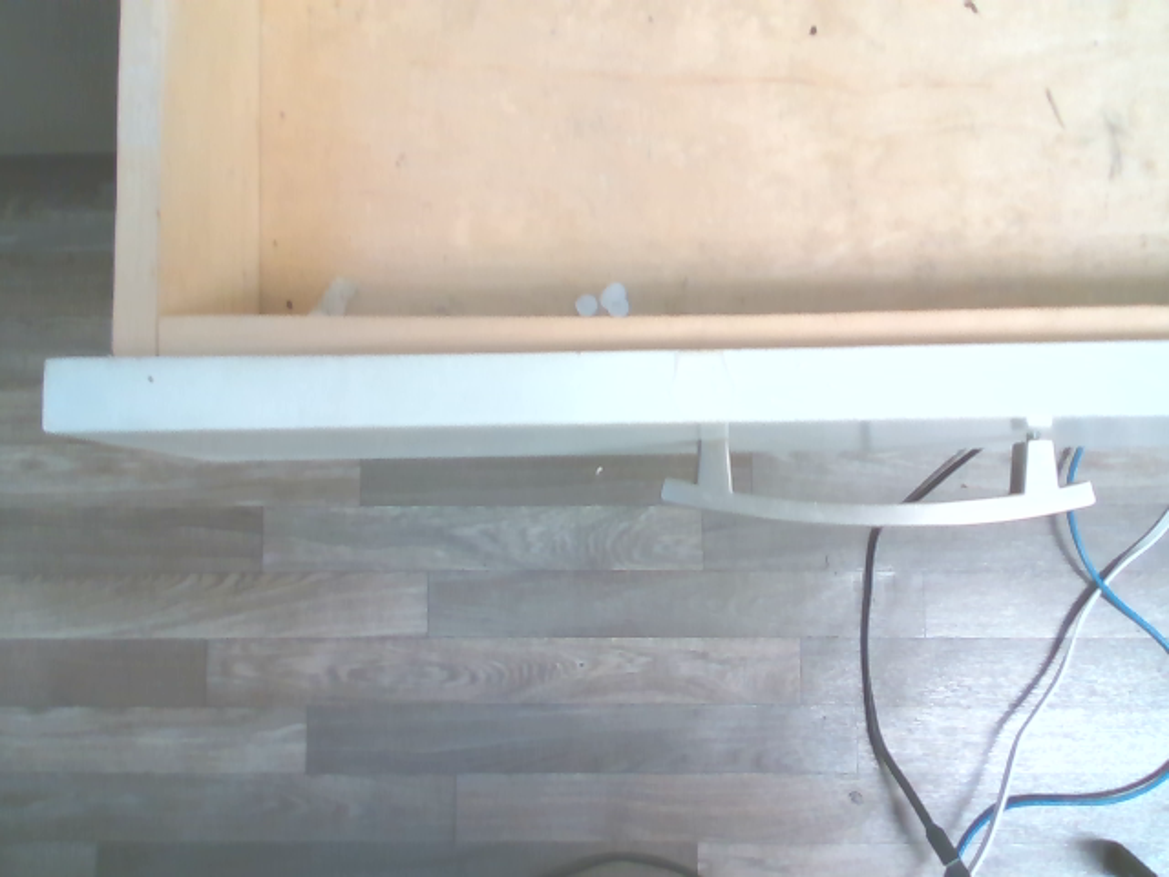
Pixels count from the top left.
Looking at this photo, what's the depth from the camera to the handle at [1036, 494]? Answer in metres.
0.352
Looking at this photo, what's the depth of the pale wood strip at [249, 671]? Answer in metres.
1.126
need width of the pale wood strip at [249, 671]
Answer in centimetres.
6.2
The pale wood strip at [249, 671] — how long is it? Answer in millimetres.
594
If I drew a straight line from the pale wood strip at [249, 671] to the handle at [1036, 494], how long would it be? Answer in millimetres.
936
